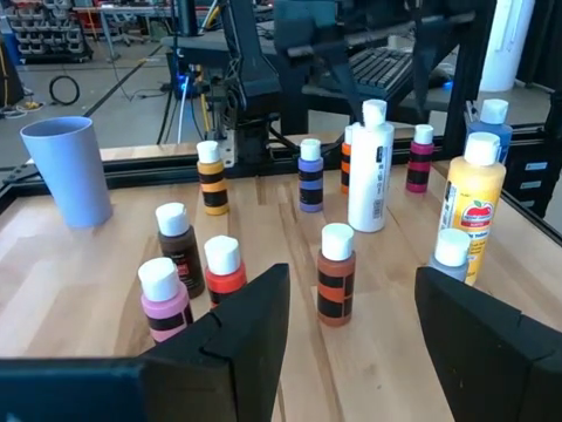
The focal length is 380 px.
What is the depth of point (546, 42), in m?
3.648
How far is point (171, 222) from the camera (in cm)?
34.6
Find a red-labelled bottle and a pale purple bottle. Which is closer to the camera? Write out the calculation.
Red-labelled bottle: at (226, 280), depth ≈ 30.6 cm
Pale purple bottle: at (309, 162), depth ≈ 50.0 cm
Compare the depths: 30.6 < 50.0
Closer: red-labelled bottle
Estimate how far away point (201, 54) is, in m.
0.970
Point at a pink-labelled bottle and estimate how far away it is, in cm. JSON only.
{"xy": [166, 306], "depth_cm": 28.1}
